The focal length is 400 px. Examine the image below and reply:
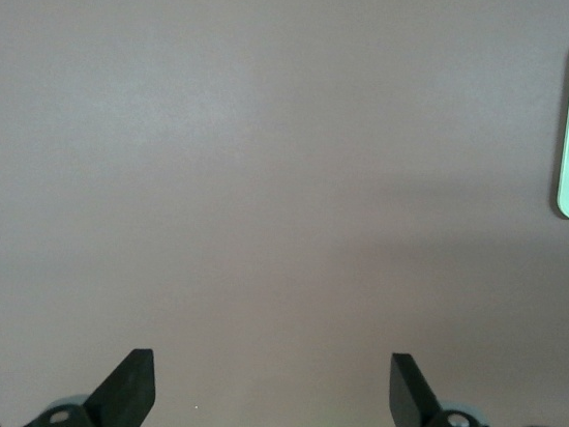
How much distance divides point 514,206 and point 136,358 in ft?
2.012

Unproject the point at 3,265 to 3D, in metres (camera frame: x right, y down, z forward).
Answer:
(-0.449, 0.084, 0.649)

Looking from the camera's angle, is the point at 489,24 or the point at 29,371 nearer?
the point at 489,24

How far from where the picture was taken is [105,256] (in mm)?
639

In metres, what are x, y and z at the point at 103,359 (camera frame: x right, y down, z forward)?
(-0.301, 0.243, 0.670)

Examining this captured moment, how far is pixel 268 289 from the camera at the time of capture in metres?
0.637

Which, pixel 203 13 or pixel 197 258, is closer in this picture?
pixel 203 13

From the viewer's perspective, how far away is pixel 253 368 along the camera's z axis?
2.170 ft

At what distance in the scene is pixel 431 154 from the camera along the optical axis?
59.1 centimetres

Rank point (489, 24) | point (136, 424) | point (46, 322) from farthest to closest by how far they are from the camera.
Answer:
point (46, 322), point (489, 24), point (136, 424)

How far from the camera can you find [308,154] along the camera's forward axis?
59.8 centimetres

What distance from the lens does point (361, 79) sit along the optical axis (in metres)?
0.577

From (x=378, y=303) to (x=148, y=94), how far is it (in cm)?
47.1

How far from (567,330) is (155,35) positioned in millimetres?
781

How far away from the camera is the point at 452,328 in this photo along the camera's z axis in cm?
63.4

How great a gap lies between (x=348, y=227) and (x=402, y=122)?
0.174 meters

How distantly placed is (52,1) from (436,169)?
60.0 cm

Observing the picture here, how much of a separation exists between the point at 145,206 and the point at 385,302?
1.326ft

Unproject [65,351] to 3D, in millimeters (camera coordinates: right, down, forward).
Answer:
(-365, 231, 671)

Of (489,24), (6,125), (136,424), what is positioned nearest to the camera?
(136,424)

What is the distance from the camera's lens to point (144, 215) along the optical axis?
0.625 metres

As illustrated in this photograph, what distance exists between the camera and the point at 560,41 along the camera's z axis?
557 mm

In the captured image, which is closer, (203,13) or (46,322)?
(203,13)
